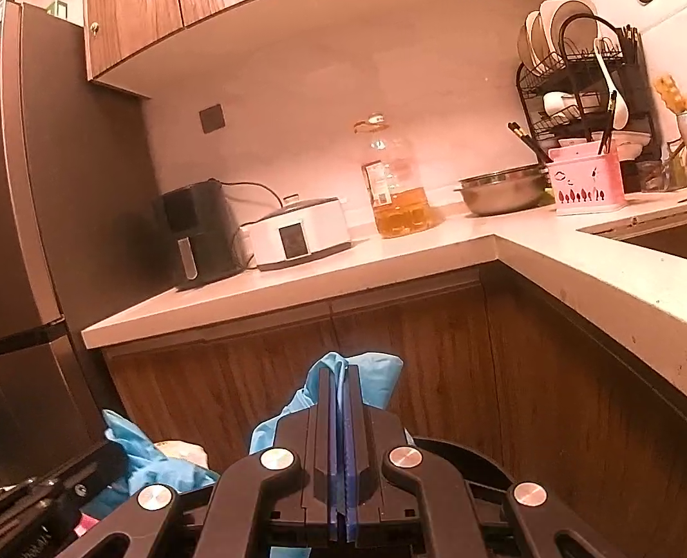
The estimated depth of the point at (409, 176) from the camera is 42.0 inches.
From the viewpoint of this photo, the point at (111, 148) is 43.5 inches away.
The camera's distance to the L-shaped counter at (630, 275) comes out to 11.0 inches.
